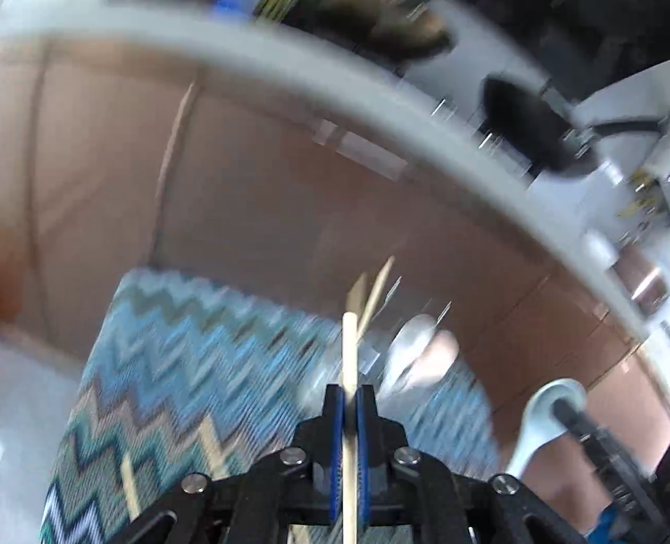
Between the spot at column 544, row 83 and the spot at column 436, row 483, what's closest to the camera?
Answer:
The spot at column 436, row 483 is closer to the camera.
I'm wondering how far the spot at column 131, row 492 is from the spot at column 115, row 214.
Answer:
Around 13.5 inches.
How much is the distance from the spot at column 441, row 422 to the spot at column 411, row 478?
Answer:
It comes to 16.6 inches.
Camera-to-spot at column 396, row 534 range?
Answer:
Around 10.5 inches.
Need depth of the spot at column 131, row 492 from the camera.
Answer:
Looks like 7.6 inches.
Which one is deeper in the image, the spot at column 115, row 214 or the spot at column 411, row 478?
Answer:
The spot at column 115, row 214 sits farther back.
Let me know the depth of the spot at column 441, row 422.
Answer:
16.8 inches.
